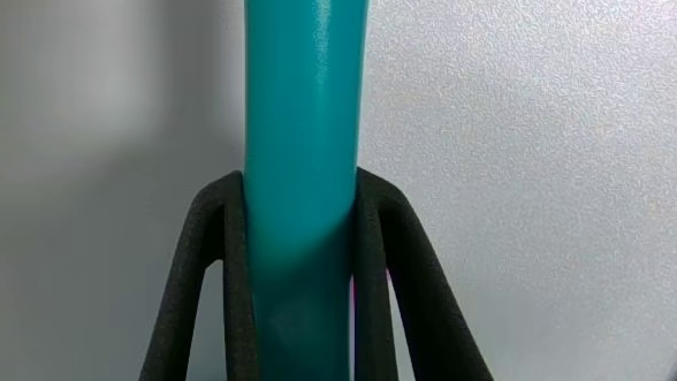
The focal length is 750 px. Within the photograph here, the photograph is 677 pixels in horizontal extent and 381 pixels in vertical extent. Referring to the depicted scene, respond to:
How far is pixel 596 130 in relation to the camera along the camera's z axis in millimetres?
171

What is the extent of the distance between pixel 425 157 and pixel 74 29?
0.278 feet

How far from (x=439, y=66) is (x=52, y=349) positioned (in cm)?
12.0

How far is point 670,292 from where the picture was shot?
0.589 ft

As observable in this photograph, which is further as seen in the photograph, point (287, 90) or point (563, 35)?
point (563, 35)

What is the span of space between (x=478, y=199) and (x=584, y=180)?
2.3 centimetres

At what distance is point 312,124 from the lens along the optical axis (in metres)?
0.118

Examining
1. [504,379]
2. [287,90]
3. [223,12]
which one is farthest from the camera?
[504,379]

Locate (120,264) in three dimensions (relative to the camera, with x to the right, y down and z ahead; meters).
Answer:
(-0.055, 0.018, 0.182)

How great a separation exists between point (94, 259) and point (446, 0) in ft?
0.334

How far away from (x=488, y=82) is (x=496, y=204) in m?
0.027

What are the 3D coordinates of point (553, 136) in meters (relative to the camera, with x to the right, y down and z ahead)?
(0.045, -0.011, 0.172)

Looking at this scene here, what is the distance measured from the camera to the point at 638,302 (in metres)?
0.180

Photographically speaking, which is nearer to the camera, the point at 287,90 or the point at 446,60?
the point at 287,90

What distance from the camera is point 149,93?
0.171m

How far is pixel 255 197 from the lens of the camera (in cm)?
12.4

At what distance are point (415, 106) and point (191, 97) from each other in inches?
1.97

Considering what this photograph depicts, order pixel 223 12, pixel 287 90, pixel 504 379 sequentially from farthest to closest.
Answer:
pixel 504 379
pixel 223 12
pixel 287 90

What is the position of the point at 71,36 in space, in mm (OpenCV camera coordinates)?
(-61, -35, 167)

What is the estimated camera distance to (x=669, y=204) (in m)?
0.175

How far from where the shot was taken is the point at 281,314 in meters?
0.127

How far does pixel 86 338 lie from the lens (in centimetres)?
18.7

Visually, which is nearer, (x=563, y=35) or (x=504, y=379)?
(x=563, y=35)
